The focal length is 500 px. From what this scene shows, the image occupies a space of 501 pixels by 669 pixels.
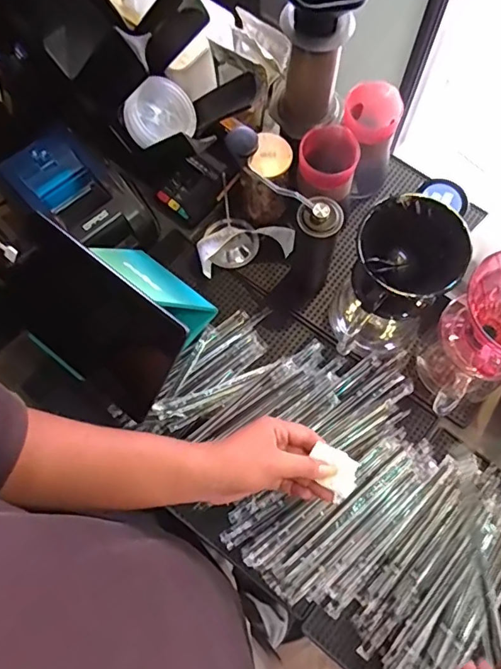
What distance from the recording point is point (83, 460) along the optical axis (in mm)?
408

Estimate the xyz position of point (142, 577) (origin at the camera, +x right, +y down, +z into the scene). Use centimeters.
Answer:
(-7.8, 17.6, 35.2)

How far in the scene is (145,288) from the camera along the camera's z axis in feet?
1.881

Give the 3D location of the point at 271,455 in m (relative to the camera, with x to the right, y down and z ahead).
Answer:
(0.020, 0.114, 0.455)

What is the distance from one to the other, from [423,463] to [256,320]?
275 mm

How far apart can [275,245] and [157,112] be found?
23.4 cm

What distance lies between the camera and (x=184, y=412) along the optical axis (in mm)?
595

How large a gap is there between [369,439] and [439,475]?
95 millimetres

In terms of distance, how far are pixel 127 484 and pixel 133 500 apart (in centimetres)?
2.2

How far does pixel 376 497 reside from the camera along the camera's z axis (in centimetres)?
56.3

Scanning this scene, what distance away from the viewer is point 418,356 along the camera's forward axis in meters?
0.637

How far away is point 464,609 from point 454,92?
1.924 metres

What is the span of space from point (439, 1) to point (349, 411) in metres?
1.230

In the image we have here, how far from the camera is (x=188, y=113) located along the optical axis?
723mm

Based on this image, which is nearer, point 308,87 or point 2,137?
point 308,87

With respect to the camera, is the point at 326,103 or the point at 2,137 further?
the point at 2,137

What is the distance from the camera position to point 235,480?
17.45 inches

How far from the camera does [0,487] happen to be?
38.6 cm

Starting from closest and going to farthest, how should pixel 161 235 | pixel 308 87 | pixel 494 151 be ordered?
pixel 308 87 < pixel 161 235 < pixel 494 151

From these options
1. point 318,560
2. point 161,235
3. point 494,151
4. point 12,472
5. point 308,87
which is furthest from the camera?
point 494,151

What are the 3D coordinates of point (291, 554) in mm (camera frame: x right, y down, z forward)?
(46, 249, 544)

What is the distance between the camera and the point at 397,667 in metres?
0.511

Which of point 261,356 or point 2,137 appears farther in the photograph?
point 2,137
